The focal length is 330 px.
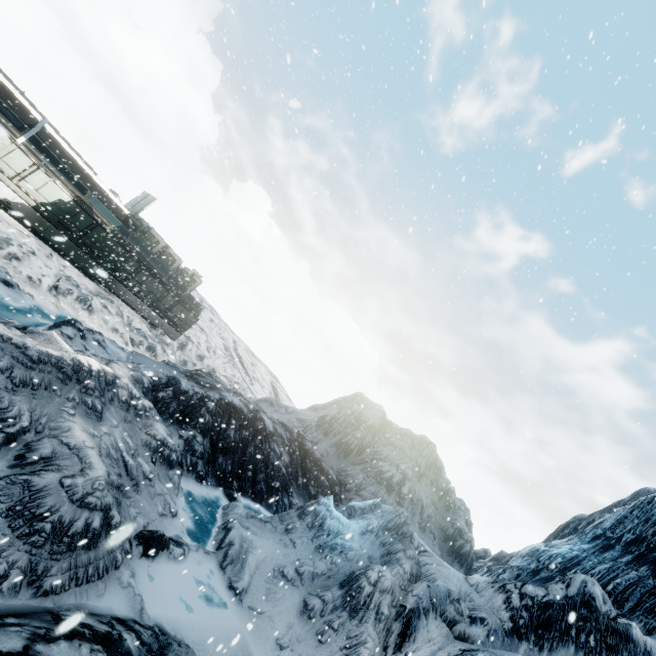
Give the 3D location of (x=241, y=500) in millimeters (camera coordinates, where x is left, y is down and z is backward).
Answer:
(3926, 7829, -14867)

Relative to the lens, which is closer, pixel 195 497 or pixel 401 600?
pixel 401 600

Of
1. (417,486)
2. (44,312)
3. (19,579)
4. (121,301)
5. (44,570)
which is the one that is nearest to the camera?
(19,579)

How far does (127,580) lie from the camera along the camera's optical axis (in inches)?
253

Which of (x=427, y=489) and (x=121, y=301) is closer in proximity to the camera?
(x=121, y=301)

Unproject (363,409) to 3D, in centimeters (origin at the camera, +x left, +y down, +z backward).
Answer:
(-411, 947, -3812)

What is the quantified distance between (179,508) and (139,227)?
20.6 meters

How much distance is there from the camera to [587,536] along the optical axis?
17.6 meters

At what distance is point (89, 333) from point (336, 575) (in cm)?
1443

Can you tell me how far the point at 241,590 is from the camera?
8.83 meters

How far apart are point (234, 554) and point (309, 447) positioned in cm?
1633

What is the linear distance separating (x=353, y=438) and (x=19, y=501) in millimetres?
30264

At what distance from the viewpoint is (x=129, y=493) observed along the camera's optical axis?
8094 mm

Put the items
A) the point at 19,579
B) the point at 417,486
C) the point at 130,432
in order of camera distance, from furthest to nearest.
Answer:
the point at 417,486 → the point at 130,432 → the point at 19,579

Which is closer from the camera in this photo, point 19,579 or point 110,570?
point 19,579

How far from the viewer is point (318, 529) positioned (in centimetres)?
1223

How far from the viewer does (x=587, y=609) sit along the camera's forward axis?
10945 millimetres

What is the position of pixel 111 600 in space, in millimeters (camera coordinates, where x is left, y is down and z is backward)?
(3932, 4936, -5949)

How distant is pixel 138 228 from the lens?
23484 mm

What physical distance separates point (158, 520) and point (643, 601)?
18880mm

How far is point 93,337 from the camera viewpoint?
15.3 m

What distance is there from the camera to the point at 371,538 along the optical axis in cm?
1226

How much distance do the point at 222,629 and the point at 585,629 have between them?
37.8 feet
